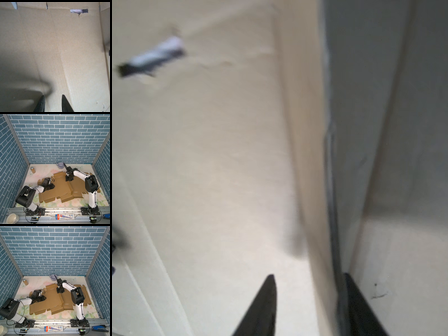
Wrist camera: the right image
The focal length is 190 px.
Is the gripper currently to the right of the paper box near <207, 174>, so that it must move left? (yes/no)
yes
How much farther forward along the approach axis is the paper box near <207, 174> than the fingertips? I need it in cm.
5.4
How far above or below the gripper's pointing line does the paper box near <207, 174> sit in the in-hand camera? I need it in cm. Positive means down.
-3.0
